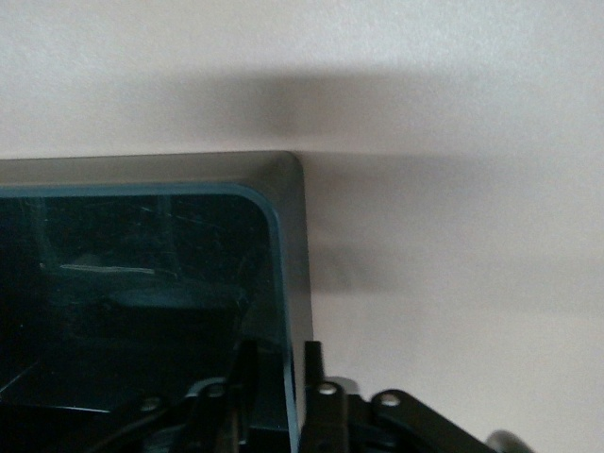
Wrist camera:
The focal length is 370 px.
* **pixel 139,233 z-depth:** 22.5 cm
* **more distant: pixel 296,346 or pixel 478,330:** Pixel 478,330
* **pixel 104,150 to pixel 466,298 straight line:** 24.1 cm
